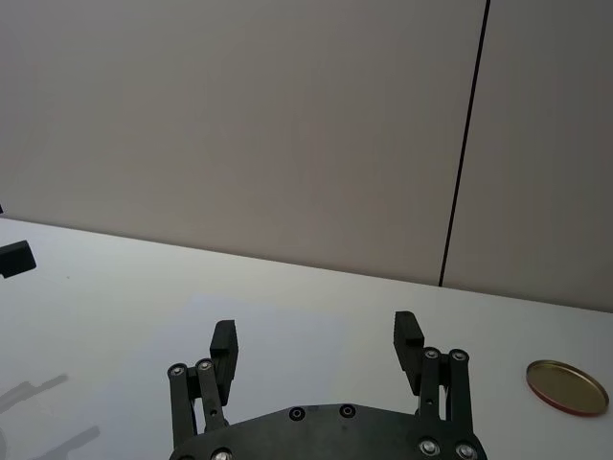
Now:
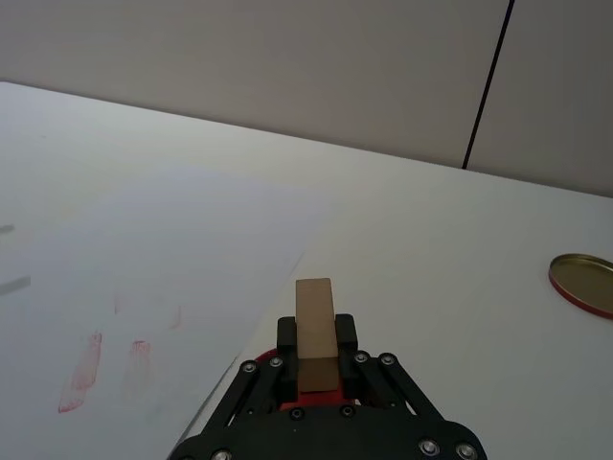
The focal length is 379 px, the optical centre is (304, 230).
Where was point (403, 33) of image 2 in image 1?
[382, 186]
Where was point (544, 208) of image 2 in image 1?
[510, 318]
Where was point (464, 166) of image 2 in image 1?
[439, 283]
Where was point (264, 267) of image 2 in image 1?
[299, 395]
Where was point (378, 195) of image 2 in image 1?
[377, 317]
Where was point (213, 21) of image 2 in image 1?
[224, 175]
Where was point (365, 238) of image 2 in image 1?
[375, 359]
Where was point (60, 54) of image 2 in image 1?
[78, 197]
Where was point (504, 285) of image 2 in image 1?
[494, 392]
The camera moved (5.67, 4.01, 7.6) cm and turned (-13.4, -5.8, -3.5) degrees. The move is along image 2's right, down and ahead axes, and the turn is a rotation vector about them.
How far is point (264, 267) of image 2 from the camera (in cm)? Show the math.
In image 1: (299, 395)
Lens distortion: small
Corrected for the turn = (299, 395) rotated by (13.4, 5.8, 3.5) degrees = (330, 299)
Parallax in x = 330 - 264 = 66 px
Pixels from centre = 330 - 304 = 26 px
Depth = (focal length * move right - pixels from centre * move ahead) / parallax = (379 * 5.67 - 26 * 7.6) / 66 = (2148.93 - 197.6) / 66 = 1951.33 / 66 = 29.6 cm
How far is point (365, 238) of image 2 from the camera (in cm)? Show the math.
In image 1: (375, 359)
Lens distortion: small
Corrected for the turn = (375, 359) rotated by (13.4, 5.8, 3.5) degrees = (406, 273)
Parallax in x = 406 - 365 = 41 px
Pixels from centre = 406 - 304 = 102 px
Depth = (focal length * move right - pixels from centre * move ahead) / parallax = (379 * 5.67 - 102 * 7.6) / 41 = (2148.93 - 775.2) / 41 = 1373.73 / 41 = 33.5 cm
